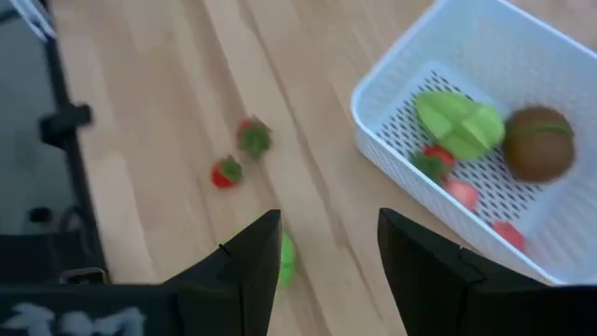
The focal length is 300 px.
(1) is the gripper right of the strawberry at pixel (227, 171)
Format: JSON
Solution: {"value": true}
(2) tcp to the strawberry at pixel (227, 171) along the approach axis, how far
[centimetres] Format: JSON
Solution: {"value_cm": 17.3}
